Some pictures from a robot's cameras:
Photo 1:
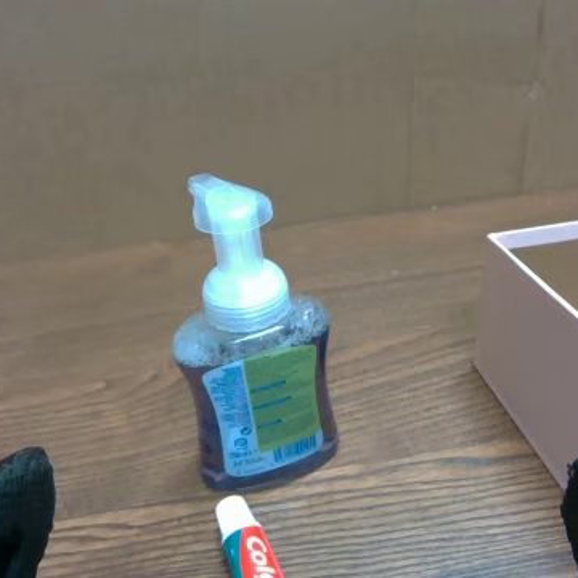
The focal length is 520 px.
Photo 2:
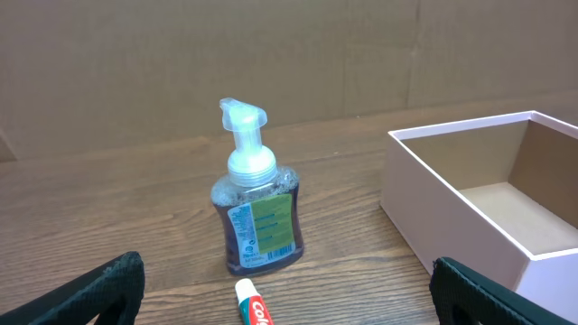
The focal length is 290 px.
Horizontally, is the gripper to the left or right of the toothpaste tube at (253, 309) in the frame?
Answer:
right
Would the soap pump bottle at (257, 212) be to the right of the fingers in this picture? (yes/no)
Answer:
no
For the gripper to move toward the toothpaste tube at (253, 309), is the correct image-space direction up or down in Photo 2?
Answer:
down
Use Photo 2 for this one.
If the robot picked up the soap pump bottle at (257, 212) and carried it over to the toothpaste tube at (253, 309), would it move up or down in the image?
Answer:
down
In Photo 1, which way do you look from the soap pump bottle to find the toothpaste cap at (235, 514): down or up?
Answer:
down
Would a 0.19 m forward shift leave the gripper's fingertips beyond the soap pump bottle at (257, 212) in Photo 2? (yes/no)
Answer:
yes
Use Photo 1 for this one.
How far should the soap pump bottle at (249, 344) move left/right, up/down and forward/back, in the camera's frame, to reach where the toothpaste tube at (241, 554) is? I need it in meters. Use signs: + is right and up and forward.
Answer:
(-0.003, -0.097, -0.010)
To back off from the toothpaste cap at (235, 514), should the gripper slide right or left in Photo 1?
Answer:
right
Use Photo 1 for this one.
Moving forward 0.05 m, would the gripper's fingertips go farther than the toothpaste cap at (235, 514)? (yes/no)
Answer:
no
